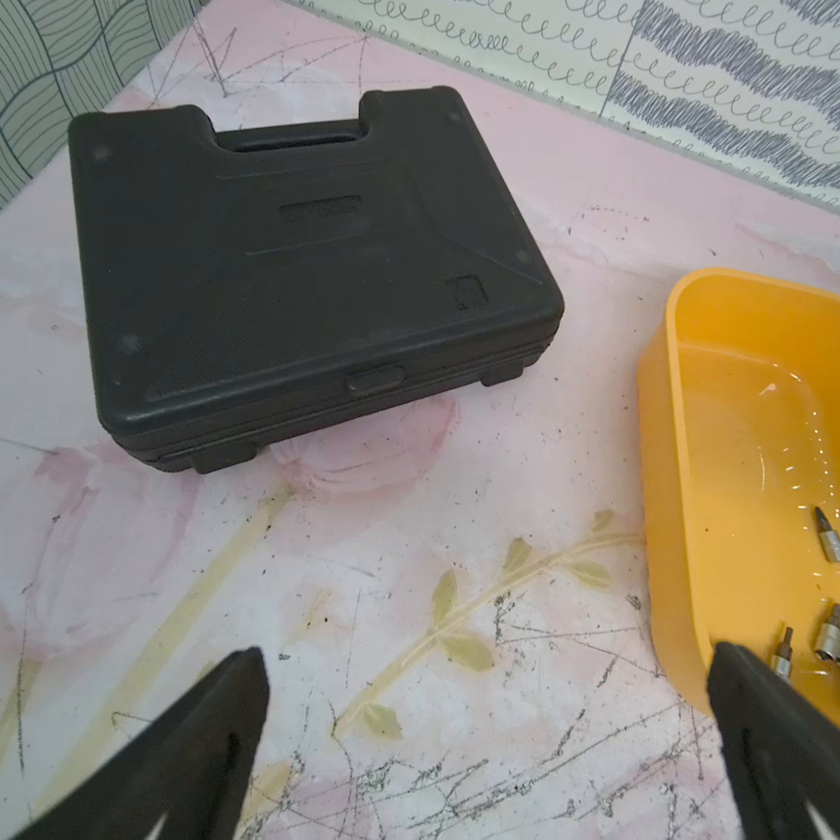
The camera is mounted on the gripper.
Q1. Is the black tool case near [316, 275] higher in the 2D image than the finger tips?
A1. yes

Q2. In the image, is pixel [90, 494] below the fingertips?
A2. no

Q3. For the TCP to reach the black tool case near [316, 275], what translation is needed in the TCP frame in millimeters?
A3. left by 86 millimeters, up by 37 millimeters, forward by 179 millimeters

